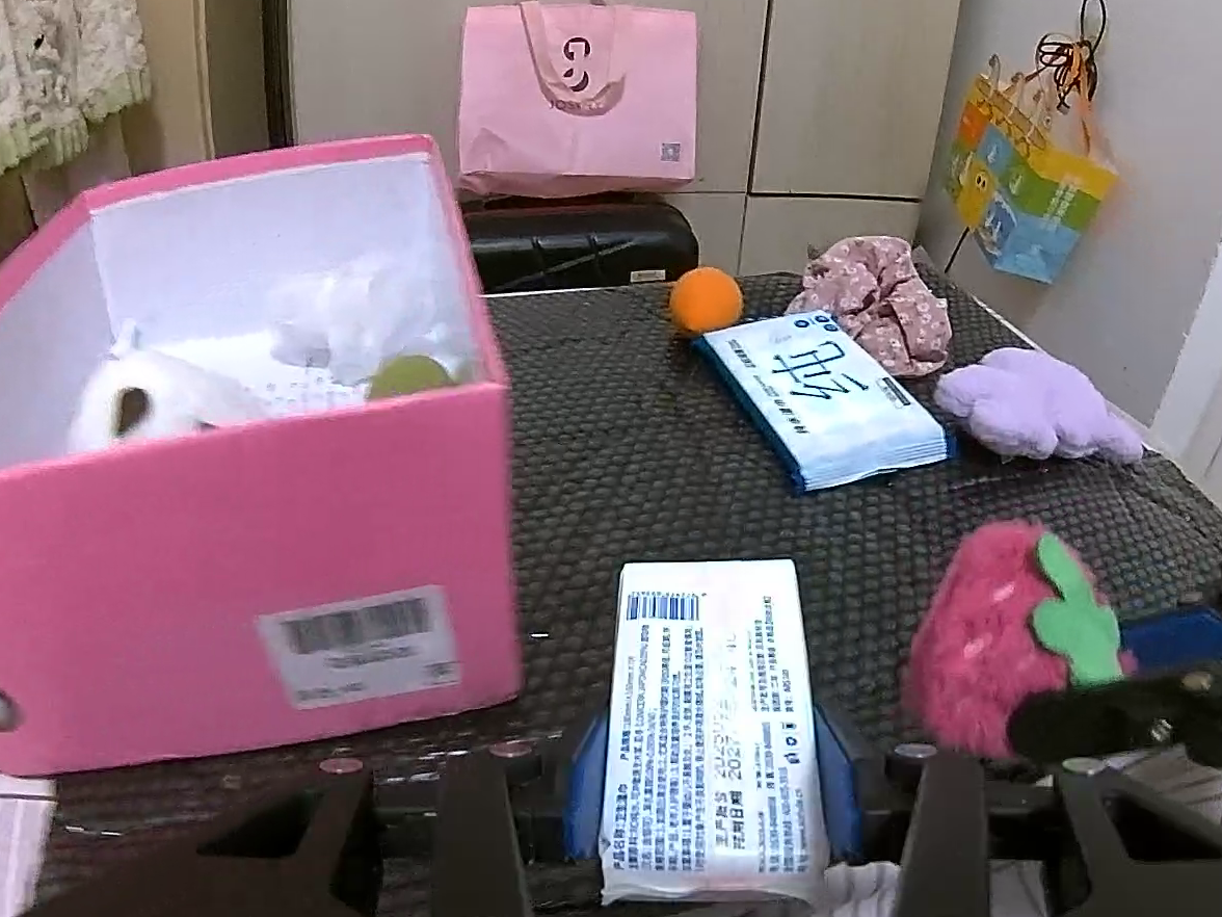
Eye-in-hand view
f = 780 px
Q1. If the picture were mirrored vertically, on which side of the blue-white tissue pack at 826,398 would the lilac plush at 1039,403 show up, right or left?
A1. right

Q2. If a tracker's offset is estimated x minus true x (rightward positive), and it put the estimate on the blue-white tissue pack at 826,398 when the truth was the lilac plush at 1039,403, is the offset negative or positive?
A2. negative

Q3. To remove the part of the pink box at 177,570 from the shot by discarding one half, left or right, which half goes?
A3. left

